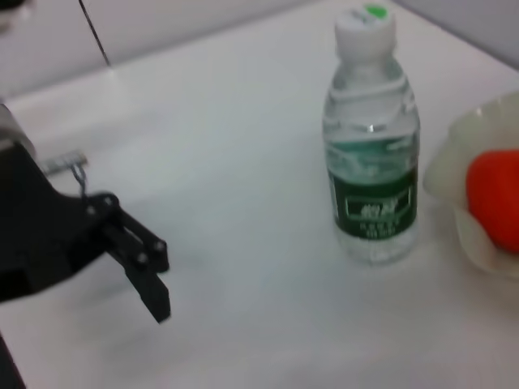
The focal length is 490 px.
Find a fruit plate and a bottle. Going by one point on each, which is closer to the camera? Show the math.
Fruit plate: pixel (489, 127), depth: about 37.5 cm
Bottle: pixel (370, 117), depth: about 28.0 cm
Compare the depths: 28.0 < 37.5
Closer to the camera: bottle
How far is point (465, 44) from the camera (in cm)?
56.6
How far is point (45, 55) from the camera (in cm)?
67.9
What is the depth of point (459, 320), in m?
0.31
